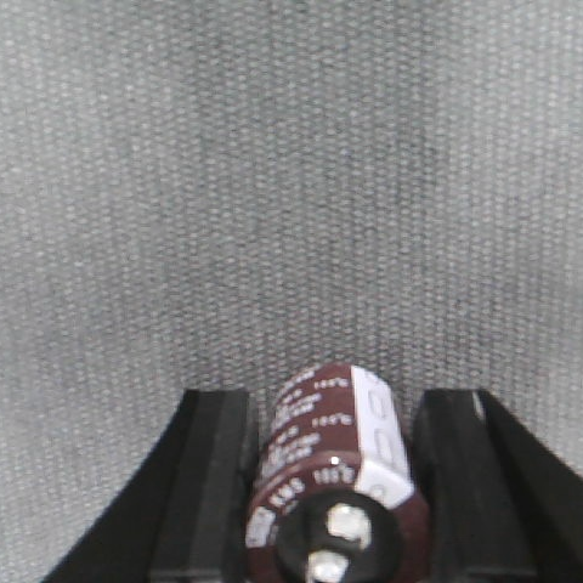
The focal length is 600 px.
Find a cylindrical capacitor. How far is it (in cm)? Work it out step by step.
Position in the image: (339, 513)
Edges: (259, 473), (409, 473)
Span in pixels = 409 - 259 = 150 px
Real span ≈ 2.3 cm
Distance = focal length × real span / span in pixels = 600 × 2.3 / 150 = 9.2 cm
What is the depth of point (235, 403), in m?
0.104
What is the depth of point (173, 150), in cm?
11.2
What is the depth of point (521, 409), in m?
0.126
